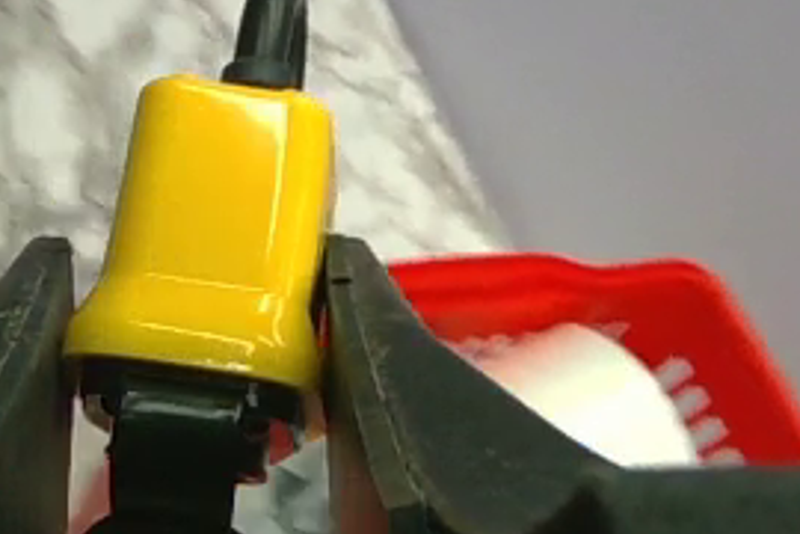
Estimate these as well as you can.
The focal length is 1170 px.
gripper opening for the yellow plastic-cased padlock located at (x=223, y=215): 2 cm
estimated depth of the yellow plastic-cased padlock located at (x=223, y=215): 13 cm
